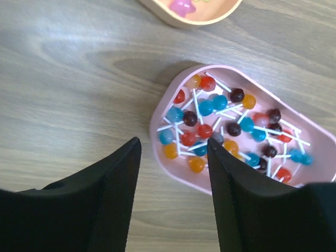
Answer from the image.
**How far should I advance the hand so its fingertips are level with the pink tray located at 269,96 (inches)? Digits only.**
2.7

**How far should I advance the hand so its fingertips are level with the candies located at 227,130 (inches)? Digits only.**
2.0

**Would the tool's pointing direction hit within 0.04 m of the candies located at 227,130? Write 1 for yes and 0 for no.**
0

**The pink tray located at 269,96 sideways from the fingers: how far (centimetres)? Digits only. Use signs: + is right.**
+8.8

